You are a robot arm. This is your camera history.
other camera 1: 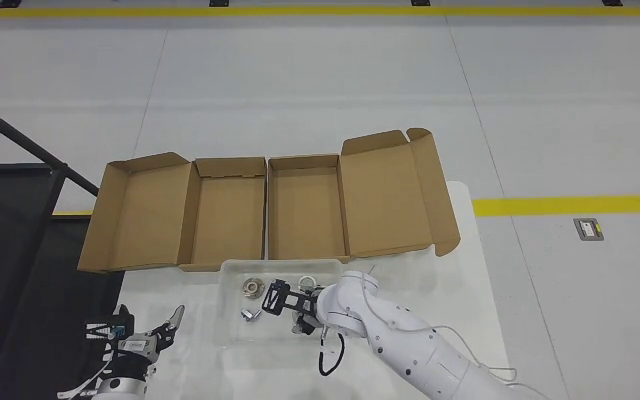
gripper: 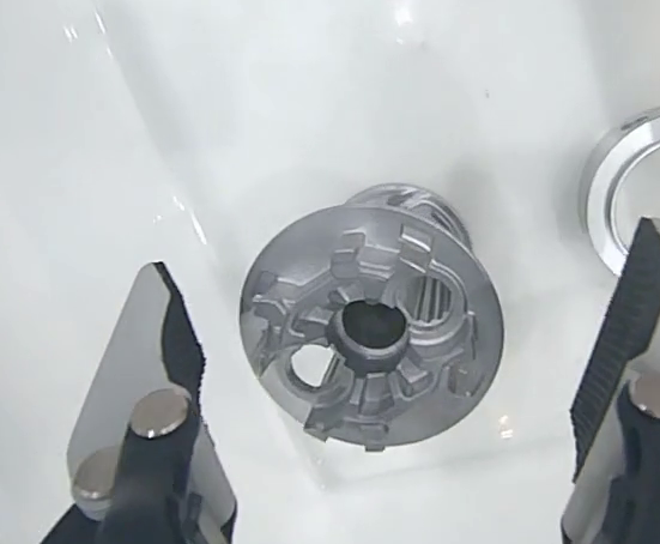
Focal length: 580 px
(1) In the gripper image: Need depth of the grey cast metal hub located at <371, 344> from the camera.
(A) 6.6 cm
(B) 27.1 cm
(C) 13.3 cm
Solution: C
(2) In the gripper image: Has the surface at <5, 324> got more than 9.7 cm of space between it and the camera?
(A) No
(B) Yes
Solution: B
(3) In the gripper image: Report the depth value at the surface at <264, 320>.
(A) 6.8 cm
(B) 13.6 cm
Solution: B
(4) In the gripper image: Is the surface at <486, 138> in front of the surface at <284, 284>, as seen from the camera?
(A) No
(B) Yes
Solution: A
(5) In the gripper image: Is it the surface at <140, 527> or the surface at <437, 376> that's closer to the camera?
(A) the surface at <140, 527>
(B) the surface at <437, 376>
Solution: A
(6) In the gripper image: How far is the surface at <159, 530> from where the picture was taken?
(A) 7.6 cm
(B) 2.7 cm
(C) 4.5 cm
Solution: A
